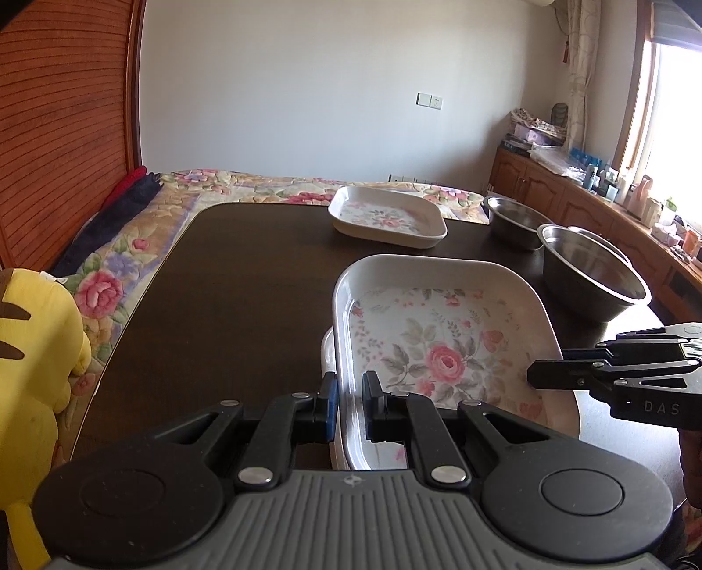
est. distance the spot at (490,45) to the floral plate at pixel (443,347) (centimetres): 232.9
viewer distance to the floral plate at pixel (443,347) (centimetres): 20.0
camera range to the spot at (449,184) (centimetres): 214.3
